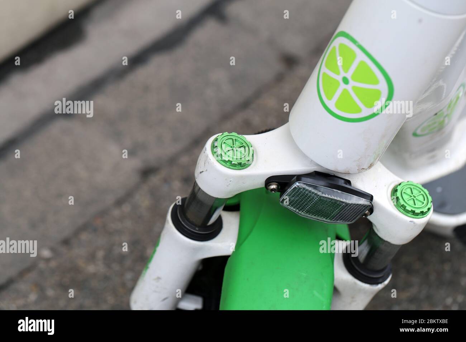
Prompt: How far is the green plastic cap at (x=232, y=151) from me, looking through this camera?
Options: 117.0 cm | 36.9 cm | 65.7 cm | 20.7 cm
Response: 65.7 cm

Prompt: How far does the camera sit from the reflector housing at (x=322, y=197)?
Options: 140.7 cm | 305.3 cm | 662.7 cm | 64.8 cm
Response: 64.8 cm

Prompt: I need to know which is nearer the camera, the spot at pixel (x=194, y=201) or the spot at pixel (x=400, y=18).
Options: the spot at pixel (x=400, y=18) | the spot at pixel (x=194, y=201)
Response: the spot at pixel (x=400, y=18)

Prompt: quick q: the spot at pixel (x=332, y=193) under 100 cm from the cam?
Options: Yes | No
Response: Yes

Prompt: How far do you reckon the reflector housing at (x=322, y=197) is from the green plastic cap at (x=232, y=151)?
Options: 37.1 cm | 22.7 cm | 8.5 cm | 13.9 cm
Response: 8.5 cm

Prompt: Depth to the spot at pixel (x=415, y=89), please.
Options: 119.0 cm | 60.0 cm | 467.9 cm | 236.0 cm
Response: 60.0 cm

